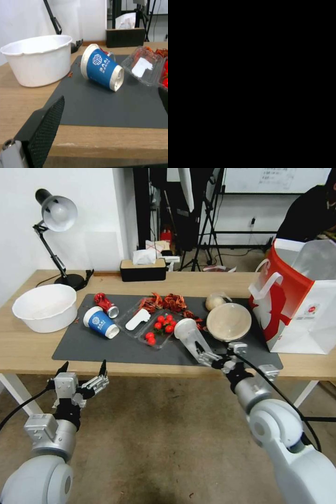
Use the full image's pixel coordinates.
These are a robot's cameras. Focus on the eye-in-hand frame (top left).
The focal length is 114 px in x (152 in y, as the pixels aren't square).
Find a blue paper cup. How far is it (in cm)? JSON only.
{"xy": [101, 67], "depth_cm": 31.9}
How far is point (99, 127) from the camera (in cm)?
23.7
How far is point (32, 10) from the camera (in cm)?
73.4
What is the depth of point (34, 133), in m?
0.073
